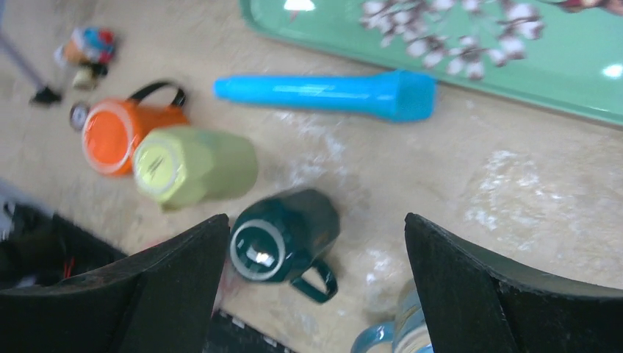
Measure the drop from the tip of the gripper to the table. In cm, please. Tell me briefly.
To bring its tips level with the table, the hand must descend 19.7 cm.
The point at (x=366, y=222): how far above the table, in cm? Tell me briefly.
Relative to the table, the height of the point at (x=366, y=222) is 0.0 cm.
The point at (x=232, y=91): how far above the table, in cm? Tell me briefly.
The point at (x=232, y=91) is 2.8 cm above the table.
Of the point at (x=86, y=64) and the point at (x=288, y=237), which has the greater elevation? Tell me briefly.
The one that's higher is the point at (x=288, y=237).
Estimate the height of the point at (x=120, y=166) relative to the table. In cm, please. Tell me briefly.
The point at (x=120, y=166) is 8.5 cm above the table.
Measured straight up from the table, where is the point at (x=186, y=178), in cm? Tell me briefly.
Relative to the table, the height of the point at (x=186, y=178) is 10.7 cm.
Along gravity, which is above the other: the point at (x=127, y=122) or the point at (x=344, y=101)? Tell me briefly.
The one that's higher is the point at (x=127, y=122).
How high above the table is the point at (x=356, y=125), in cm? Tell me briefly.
Measured up from the table, the point at (x=356, y=125) is at 0.0 cm.
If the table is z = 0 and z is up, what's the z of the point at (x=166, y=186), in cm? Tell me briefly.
Measured up from the table, the point at (x=166, y=186) is at 11.0 cm.
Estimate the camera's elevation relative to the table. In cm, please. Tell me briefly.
The camera is 33.6 cm above the table.
